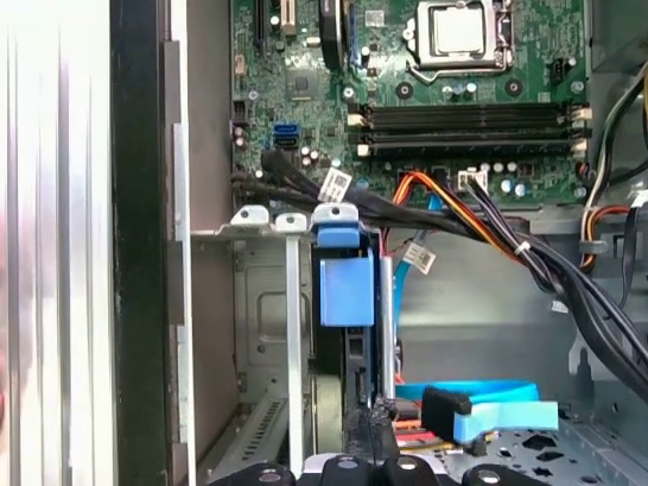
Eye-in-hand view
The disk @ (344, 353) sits 19.0 centimetres from the camera.
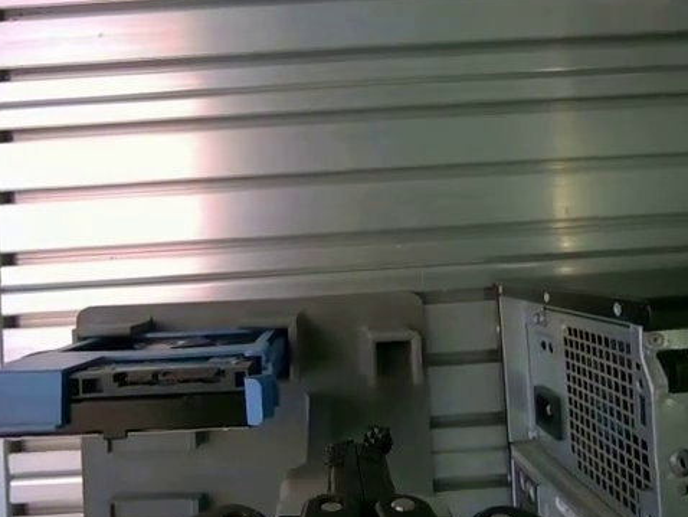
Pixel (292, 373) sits 31.8 centimetres from the camera.
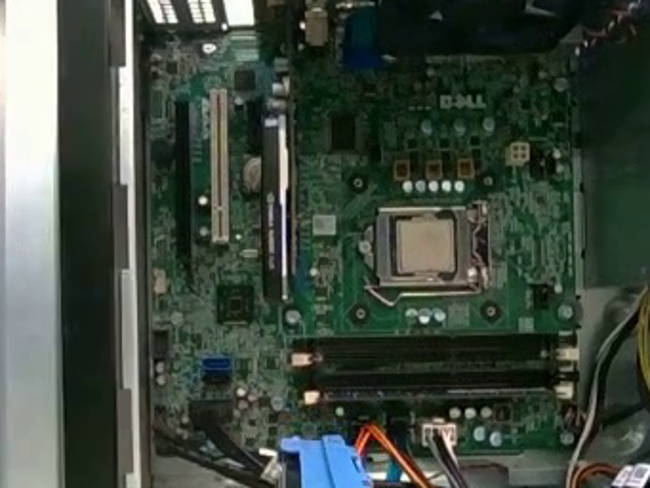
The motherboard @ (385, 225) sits 43.2 centimetres from the camera.
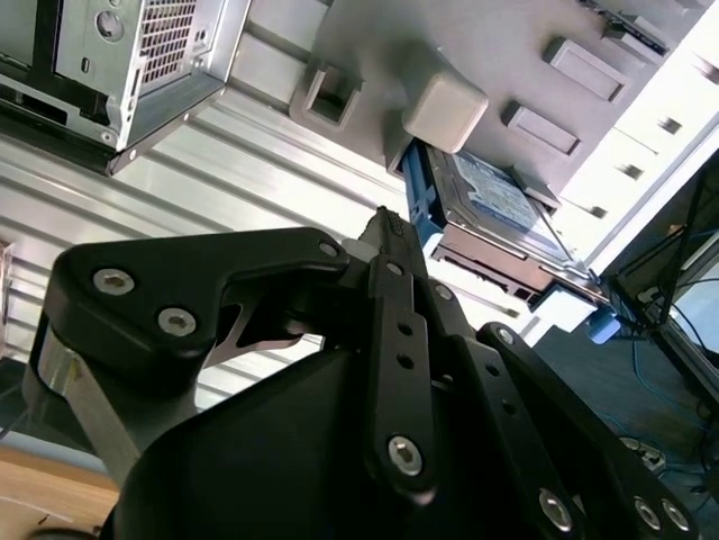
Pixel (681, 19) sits 28.4 centimetres from the camera.
